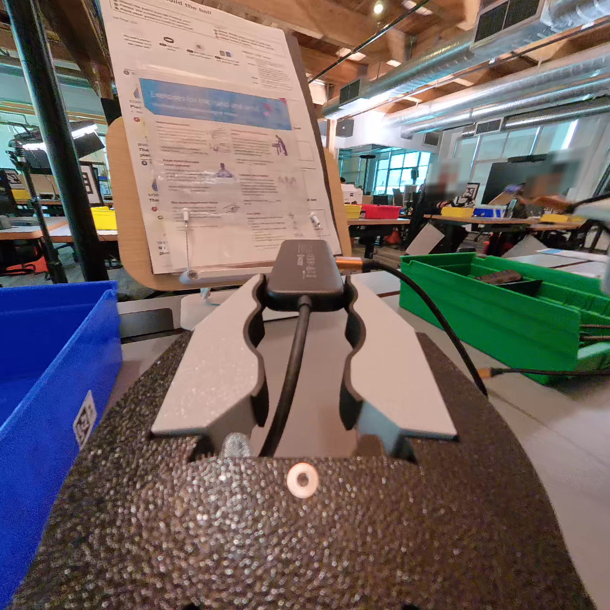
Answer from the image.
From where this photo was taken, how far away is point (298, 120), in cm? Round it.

44 centimetres

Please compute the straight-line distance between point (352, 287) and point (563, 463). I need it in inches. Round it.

10 inches

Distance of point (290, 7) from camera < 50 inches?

no

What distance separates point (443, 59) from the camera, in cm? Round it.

339 centimetres

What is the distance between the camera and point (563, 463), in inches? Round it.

9 inches

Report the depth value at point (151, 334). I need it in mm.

396 millimetres

